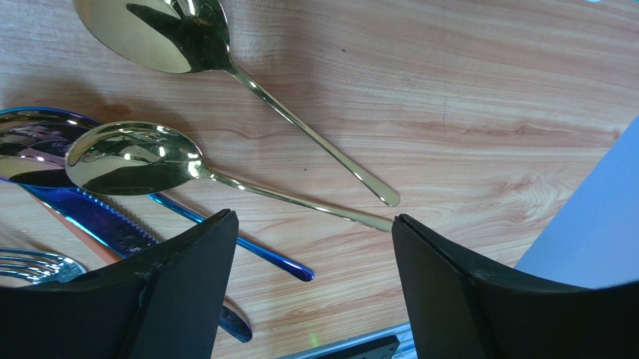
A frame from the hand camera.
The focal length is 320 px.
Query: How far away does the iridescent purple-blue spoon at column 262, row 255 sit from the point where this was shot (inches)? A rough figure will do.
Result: Close to 9 inches.
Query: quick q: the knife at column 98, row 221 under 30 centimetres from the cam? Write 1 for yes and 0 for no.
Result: 1
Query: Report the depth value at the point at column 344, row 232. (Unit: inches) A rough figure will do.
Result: Somewhere near 9 inches.
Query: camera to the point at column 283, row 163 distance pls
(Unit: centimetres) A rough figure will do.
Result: I'd say 18 centimetres.
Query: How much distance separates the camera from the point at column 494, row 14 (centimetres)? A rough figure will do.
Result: About 17 centimetres from the camera.
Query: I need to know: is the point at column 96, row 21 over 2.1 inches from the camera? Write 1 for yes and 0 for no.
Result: 1
